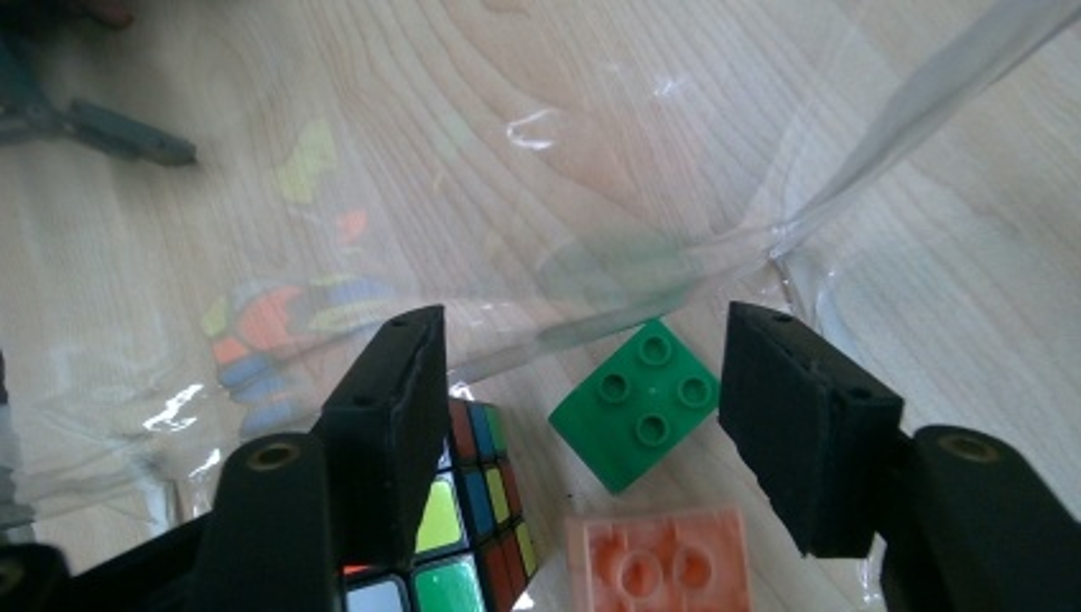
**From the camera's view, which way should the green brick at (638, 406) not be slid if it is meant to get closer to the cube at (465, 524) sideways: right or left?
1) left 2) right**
2

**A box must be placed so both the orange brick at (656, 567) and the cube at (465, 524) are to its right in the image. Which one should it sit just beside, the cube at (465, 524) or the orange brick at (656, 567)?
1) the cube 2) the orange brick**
1

